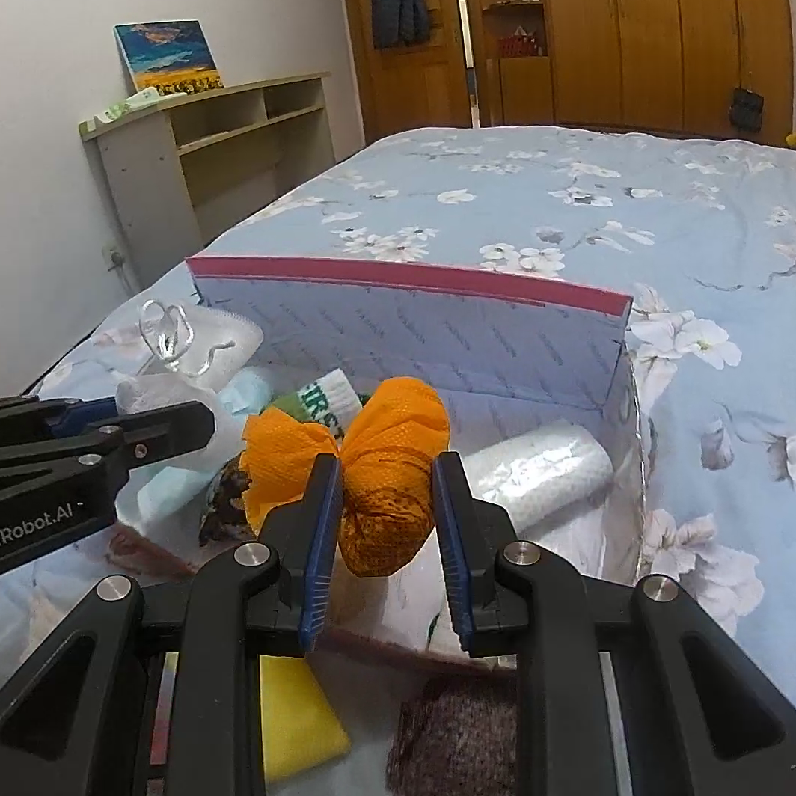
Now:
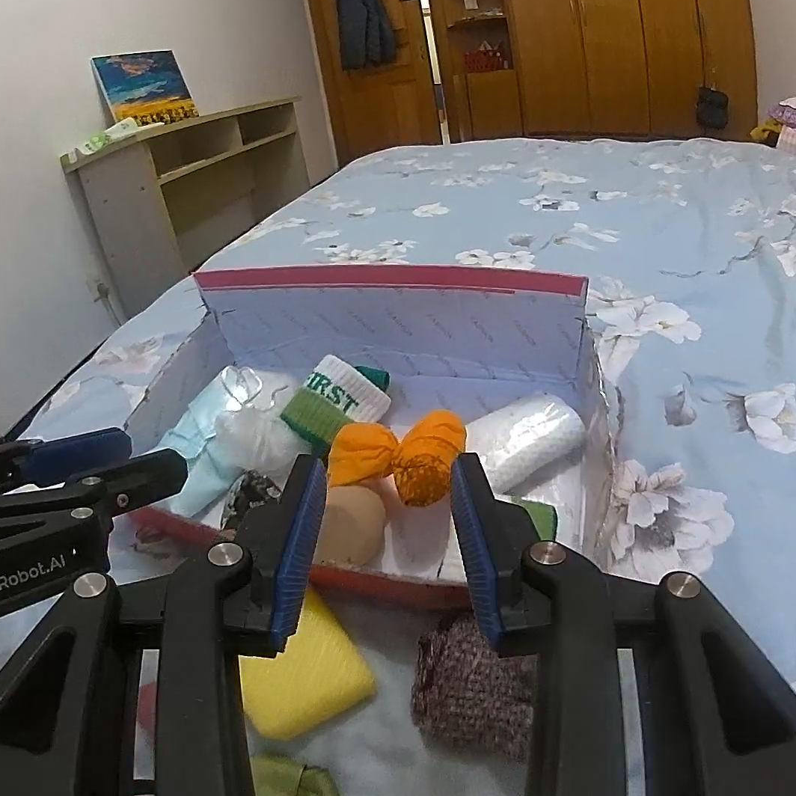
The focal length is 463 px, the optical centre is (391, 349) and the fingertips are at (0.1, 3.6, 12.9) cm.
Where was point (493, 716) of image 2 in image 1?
out of view
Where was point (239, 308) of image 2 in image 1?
[234, 298]
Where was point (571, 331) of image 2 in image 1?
[606, 353]
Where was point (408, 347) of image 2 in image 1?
[419, 355]
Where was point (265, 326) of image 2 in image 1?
[263, 319]
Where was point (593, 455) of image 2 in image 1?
[619, 501]
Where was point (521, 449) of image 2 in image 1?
[538, 486]
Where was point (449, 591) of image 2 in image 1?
[438, 661]
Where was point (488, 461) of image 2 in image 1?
[497, 493]
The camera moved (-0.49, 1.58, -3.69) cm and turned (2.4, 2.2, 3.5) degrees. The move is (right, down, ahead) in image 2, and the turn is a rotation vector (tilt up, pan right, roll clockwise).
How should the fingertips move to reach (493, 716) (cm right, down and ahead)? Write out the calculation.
Same point in image 1: out of view, so can't triangulate
Depth ≈ 12.8 cm
Right of the camera ≈ 3.8 cm
Down from the camera ≈ 13.6 cm
Offset = (right, down, depth) − fingertips = (3.8, 13.6, 12.8) − (0.1, 3.6, 12.9) = (3.7, 10.0, -0.1) cm
Between the fingers? no
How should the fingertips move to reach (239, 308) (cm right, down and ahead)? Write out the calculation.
Same point in image 1: (234, 298)
Lens distortion: small
Without the rotation = (234, 298) rotated by (-2.4, -2.2, -3.5) degrees = (212, 327)
Disparity in x = 212 − 239 = -27 px
Pixels from centre = 212 − 391 = -179 px
Depth = (focal length × move right − pixels from centre × move ahead) ÷ disparity = (463 × (-0.49) − (-179) × (-3.69)) ÷ (-27) = (-226.87 − 660.51) ÷ (-27) = -887.38 ÷ (-27) = 32.9 cm
Right of the camera ≈ -11.3 cm
Down from the camera ≈ -3.0 cm
Offset = (right, down, depth) − fingertips = (-11.3, -3.0, 32.9) − (0.1, 3.6, 12.9) = (-11.4, -6.6, 20.0) cm
Between the fingers? no
